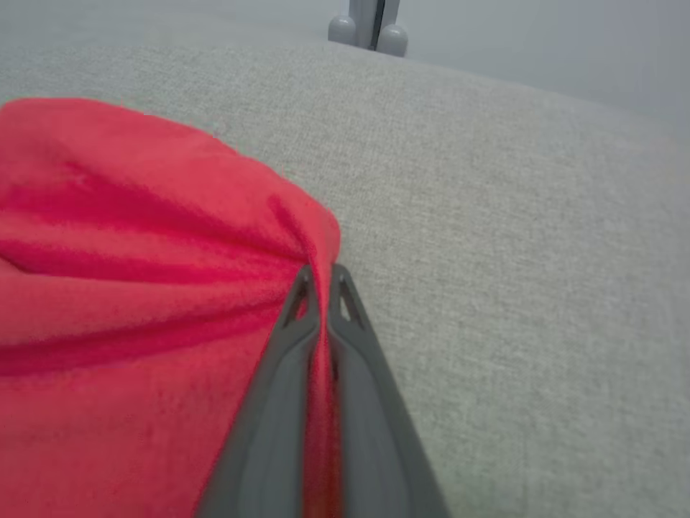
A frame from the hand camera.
As for the spot at (277,257) and the spot at (73,81), the farther away is the spot at (73,81).
From the viewpoint of this photo, the spot at (636,309) is 14.3 centimeters away.
Of the spot at (17,232) and the spot at (486,56), the more distant from the viewpoint is the spot at (486,56).
In camera coordinates, the spot at (241,303) has a depth of 11.5 centimeters.
The spot at (129,491) sits 9.2 centimeters from the camera.
Between the spot at (636,309) and the spot at (129,491), the distance is 18.9 centimeters.
